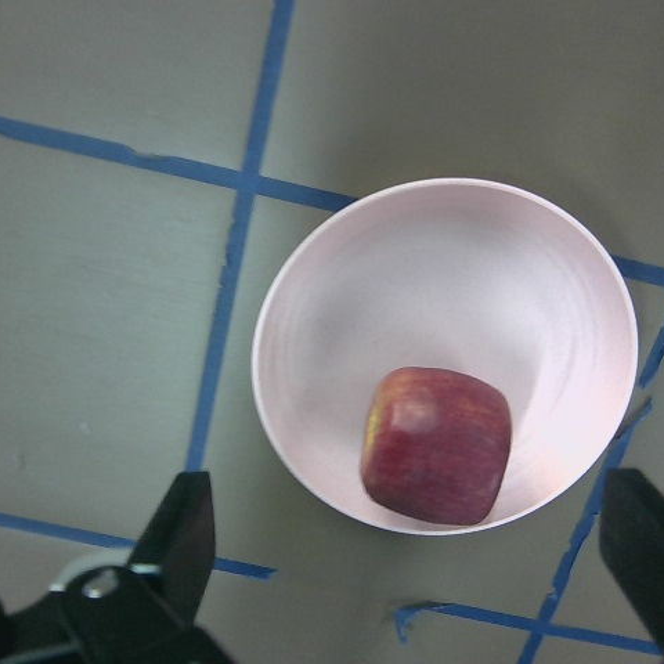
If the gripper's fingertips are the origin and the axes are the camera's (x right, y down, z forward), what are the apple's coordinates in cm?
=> 2.4, 0.6, 13.2
